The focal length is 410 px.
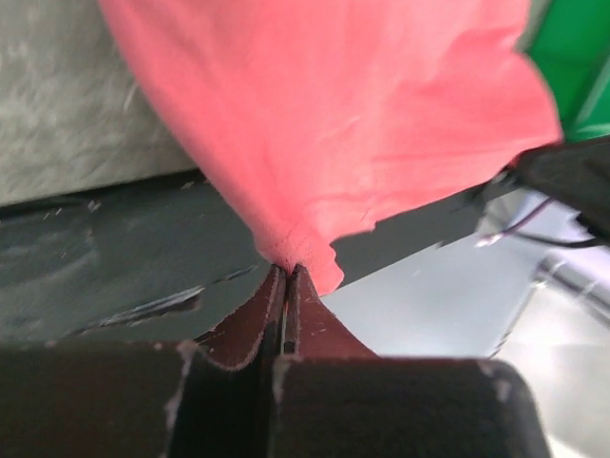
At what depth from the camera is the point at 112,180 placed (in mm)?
171

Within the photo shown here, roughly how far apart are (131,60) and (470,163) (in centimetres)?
19.0

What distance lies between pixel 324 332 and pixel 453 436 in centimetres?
5.7

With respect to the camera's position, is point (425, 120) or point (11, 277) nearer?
point (11, 277)

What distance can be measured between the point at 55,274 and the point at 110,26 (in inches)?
4.04

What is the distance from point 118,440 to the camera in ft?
0.097

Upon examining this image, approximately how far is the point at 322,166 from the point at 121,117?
0.351 feet

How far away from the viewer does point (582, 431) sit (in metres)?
0.841

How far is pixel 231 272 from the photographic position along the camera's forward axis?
0.773 ft

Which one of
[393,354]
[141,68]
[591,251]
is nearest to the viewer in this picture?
[141,68]

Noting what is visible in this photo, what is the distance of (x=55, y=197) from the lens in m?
0.161

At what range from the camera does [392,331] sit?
0.437 m

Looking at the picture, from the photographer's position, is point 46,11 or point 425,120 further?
point 425,120

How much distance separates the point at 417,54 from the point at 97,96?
17.0 centimetres

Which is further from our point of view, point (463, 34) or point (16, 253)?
point (463, 34)

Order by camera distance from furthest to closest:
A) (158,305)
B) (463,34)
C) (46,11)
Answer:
(463,34)
(158,305)
(46,11)

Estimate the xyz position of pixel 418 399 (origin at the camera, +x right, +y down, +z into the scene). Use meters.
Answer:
(0.009, 0.013, 0.031)

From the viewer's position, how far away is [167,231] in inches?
7.80

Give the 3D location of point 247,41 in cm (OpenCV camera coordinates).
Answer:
(-2.4, -7.9, 17.2)

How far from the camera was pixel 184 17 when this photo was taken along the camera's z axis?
15.2 centimetres

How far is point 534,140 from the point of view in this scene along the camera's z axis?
23.2cm

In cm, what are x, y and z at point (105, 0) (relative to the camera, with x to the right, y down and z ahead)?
(-6.6, -7.6, 13.5)

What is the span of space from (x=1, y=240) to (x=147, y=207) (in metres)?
0.055
